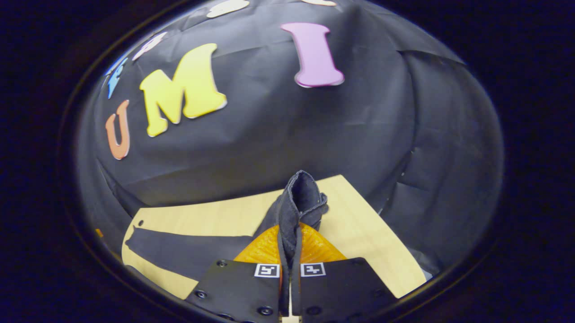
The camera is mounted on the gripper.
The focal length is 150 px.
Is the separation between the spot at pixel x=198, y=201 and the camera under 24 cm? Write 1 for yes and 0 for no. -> 0
